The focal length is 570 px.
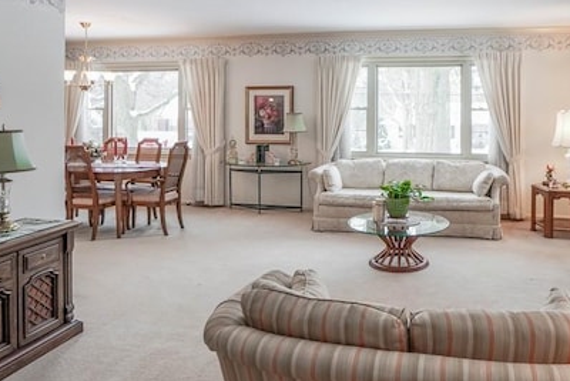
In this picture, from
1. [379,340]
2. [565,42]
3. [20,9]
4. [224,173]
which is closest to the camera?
[379,340]

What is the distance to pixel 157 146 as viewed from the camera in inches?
337

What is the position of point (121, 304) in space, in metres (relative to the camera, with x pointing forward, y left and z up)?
(4.21, 1.18, -0.82)

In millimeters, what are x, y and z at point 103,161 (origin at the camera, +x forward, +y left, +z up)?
(7370, 2315, 367)

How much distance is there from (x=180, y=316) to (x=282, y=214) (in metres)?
4.02

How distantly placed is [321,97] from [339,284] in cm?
380

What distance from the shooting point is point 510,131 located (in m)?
7.29

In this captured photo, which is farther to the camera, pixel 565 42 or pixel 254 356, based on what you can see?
pixel 565 42

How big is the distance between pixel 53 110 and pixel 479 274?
3675 millimetres

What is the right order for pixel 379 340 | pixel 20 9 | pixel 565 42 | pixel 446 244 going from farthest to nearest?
pixel 565 42 → pixel 446 244 → pixel 20 9 → pixel 379 340

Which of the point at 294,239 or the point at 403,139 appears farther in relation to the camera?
the point at 403,139

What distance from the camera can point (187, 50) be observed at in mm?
8389

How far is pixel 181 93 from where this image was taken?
8.63 meters

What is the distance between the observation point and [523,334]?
1527 mm

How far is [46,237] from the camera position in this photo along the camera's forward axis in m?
3.37

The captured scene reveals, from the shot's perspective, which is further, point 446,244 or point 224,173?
point 224,173

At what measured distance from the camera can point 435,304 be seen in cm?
415

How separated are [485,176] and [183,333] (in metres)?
4.13

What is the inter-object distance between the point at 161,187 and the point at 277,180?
6.98 feet

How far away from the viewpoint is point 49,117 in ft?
14.0

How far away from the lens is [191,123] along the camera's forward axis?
8.59 m

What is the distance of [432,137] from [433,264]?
2.99 m

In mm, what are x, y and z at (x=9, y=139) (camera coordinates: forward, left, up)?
(3224, 1534, 287)
